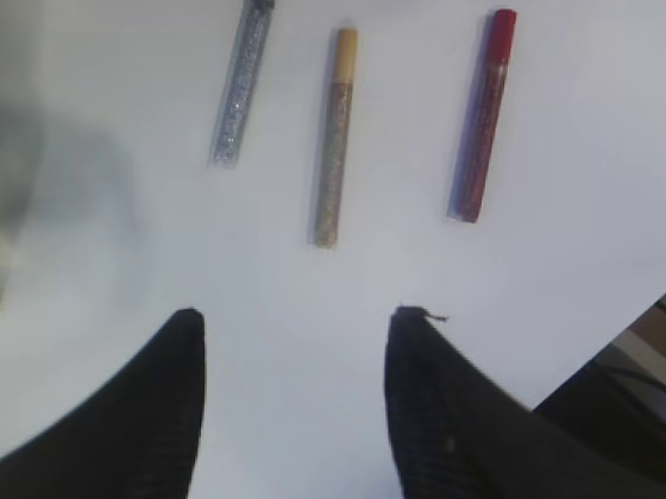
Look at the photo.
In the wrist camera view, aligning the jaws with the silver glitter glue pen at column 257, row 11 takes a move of 2.0 cm to the left and 5.0 cm up.
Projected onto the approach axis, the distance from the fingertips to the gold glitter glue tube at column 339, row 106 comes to 23.9 cm.
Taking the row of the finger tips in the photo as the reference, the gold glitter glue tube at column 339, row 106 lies above it.
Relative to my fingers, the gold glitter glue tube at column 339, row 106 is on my right.
